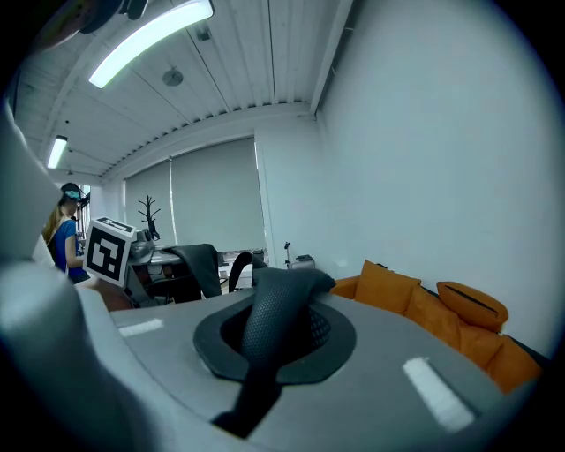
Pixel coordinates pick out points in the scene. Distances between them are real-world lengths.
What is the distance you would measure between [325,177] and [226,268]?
2222mm

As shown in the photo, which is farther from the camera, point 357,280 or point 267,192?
point 267,192

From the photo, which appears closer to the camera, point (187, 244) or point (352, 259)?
point (352, 259)

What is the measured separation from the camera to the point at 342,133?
136.6cm

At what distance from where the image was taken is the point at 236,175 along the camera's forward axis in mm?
2125

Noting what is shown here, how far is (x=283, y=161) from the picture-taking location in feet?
6.383

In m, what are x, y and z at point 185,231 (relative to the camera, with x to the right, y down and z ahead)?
(-1.822, 0.160, 2.220)

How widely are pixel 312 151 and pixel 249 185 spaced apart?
1.159 meters

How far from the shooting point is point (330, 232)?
1966 mm

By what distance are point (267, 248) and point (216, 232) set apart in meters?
0.927

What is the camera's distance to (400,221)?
2.577 ft

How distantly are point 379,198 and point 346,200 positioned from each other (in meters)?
0.597

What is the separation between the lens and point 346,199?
1.582 meters

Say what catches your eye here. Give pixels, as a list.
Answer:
- person (63, 232)

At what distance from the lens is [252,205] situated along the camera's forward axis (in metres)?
2.130

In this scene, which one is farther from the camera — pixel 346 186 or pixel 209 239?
pixel 209 239

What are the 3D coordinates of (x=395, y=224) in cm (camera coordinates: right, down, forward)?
(86.2, 1.0, 84.0)

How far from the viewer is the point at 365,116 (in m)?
0.887
